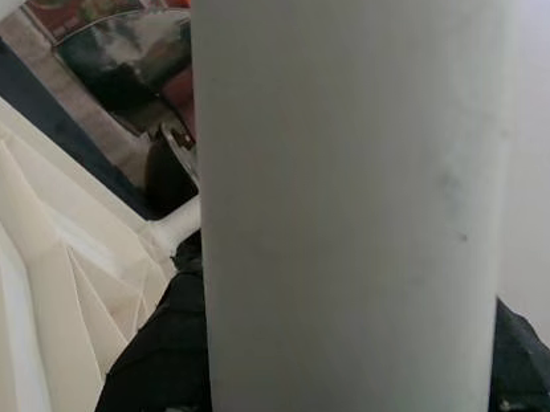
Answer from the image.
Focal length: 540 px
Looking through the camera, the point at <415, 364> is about 5.3 cm away.
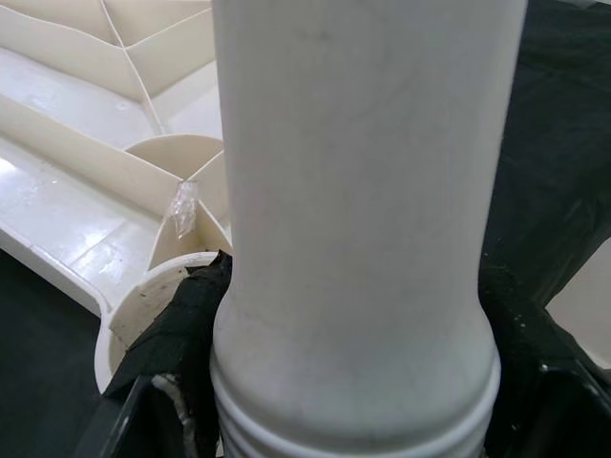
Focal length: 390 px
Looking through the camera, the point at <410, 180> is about 5.2 cm away.
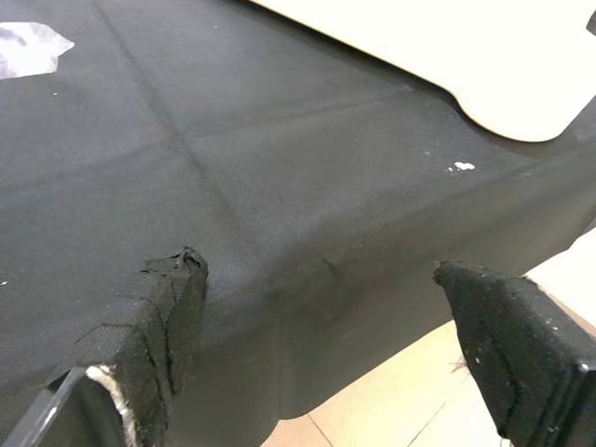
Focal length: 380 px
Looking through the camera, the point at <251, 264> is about 14.0 cm away.
